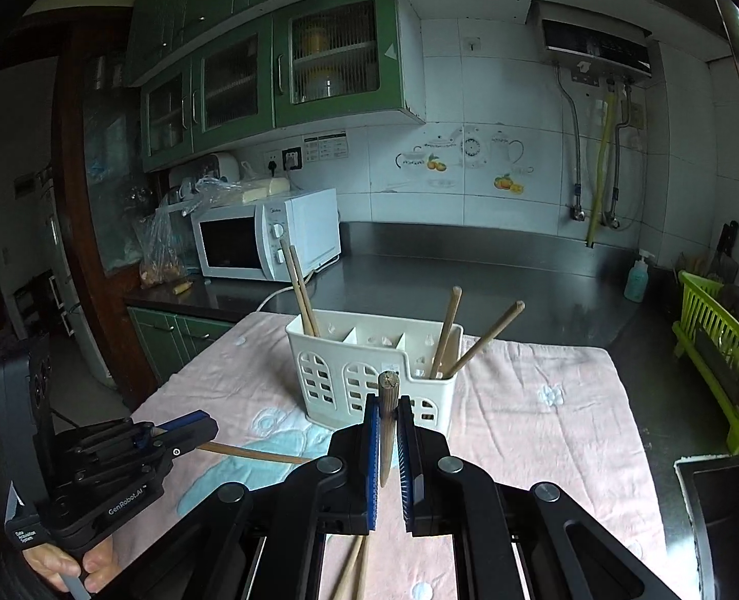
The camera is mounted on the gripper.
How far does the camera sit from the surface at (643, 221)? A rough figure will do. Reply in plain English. Estimated at 744 millimetres.
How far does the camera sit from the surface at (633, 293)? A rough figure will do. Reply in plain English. Estimated at 716 millimetres.
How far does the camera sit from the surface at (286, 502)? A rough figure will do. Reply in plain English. Estimated at 57 millimetres.
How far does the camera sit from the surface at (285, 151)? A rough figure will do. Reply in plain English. Estimated at 1117 millimetres.
